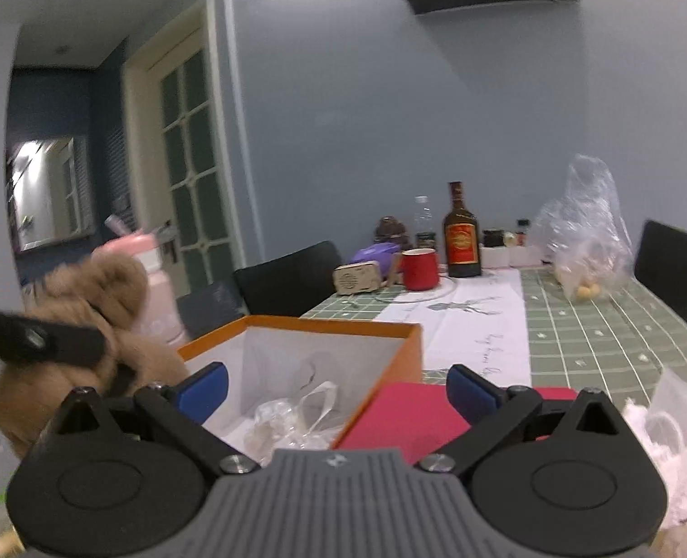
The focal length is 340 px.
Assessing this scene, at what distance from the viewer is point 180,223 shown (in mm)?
1723

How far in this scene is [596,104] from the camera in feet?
2.311

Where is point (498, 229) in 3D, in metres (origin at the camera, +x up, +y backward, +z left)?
(0.147, -0.910, -0.452)

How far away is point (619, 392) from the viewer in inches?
10.60

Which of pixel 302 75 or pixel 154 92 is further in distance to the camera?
pixel 154 92

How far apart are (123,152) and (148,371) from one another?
6.835ft

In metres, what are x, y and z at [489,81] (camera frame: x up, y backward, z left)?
(0.599, -0.833, -0.441)

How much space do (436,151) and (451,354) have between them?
2.359 feet

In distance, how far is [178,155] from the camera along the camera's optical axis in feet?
5.260

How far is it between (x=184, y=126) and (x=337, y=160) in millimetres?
1005

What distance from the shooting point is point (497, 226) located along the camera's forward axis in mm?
947

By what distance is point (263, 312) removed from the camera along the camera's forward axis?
28.79 inches

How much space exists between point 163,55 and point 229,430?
2.074 metres

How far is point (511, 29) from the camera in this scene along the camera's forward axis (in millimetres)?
741

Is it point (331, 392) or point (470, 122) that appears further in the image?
point (470, 122)

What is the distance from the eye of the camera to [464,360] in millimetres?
440

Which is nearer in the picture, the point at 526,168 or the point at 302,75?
the point at 526,168

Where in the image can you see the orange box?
(389,343)
